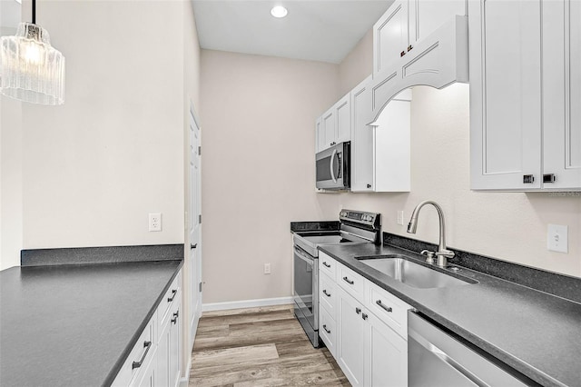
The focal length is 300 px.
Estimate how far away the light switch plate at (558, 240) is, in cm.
128.9
